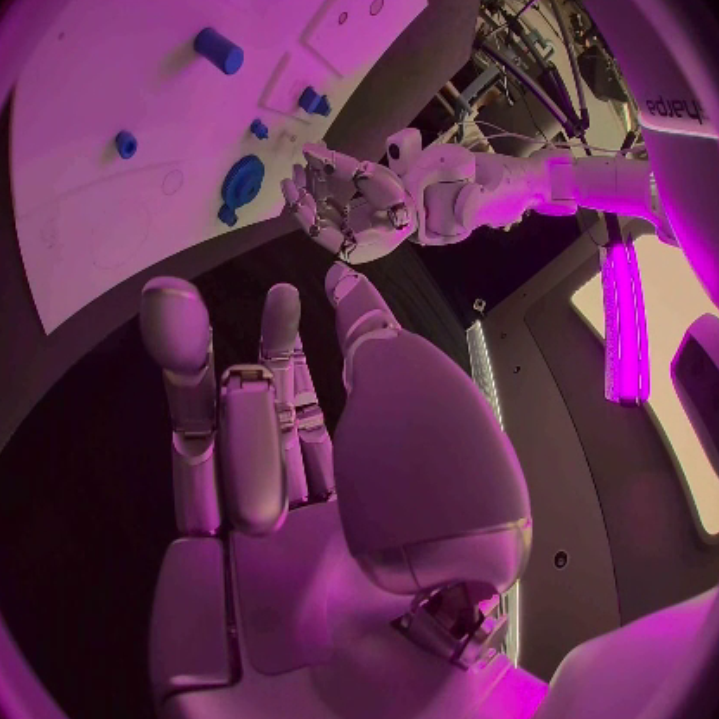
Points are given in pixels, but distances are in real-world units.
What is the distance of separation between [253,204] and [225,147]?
133 millimetres

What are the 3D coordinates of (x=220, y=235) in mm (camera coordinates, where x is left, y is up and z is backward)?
(208, 151, -294)

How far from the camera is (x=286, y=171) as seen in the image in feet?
1.01

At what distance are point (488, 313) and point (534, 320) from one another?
0.70m

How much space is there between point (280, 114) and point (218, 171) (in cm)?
8.9

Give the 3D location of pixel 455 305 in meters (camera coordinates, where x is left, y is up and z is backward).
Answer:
(-1.234, 0.559, -2.829)

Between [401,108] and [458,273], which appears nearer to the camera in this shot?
[401,108]

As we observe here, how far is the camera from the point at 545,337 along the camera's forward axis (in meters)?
1.94

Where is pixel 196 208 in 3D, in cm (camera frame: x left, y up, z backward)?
(18.2, 13.8, -20.2)

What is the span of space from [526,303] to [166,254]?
318.3 cm

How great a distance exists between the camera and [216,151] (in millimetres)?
171

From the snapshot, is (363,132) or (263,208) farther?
(363,132)

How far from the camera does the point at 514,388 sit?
1.91 meters

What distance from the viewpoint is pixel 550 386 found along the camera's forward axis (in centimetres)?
163.2

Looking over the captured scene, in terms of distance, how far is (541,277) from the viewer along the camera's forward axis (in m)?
2.44

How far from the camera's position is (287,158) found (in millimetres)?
283

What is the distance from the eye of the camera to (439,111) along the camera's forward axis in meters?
1.22

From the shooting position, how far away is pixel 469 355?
2654 millimetres

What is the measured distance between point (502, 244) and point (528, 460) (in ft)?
6.91

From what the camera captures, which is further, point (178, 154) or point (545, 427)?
point (545, 427)

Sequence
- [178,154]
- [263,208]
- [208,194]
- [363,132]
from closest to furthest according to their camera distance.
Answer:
[178,154] → [208,194] → [263,208] → [363,132]

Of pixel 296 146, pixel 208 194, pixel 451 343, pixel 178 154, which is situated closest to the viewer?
pixel 178 154

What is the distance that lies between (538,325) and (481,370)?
30.05 inches
